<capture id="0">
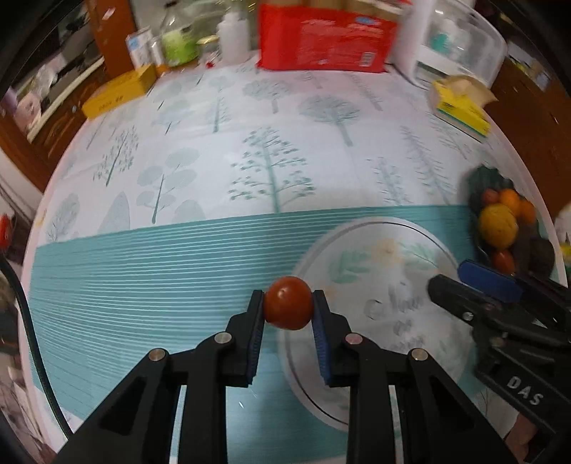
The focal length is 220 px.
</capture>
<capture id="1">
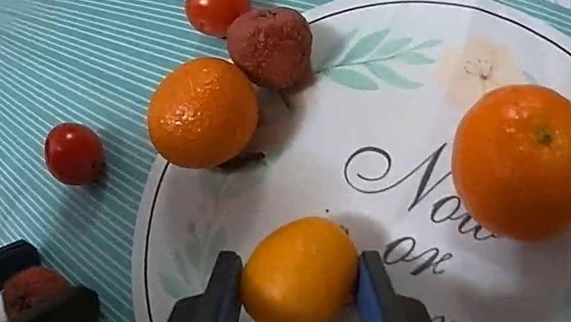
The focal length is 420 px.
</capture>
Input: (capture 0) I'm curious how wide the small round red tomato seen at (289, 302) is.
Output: It's about 2.4 cm across.
